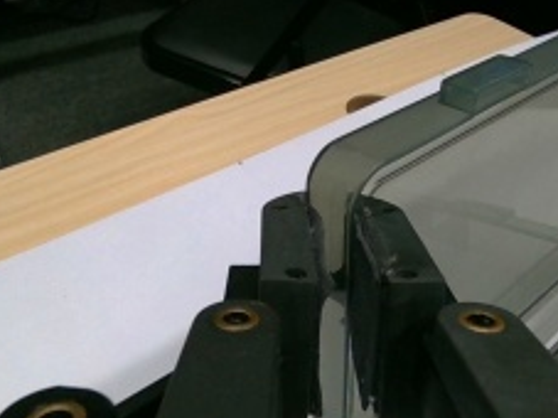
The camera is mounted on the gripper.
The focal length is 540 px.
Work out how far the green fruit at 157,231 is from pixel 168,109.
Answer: can't see any green fruit
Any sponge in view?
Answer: nope
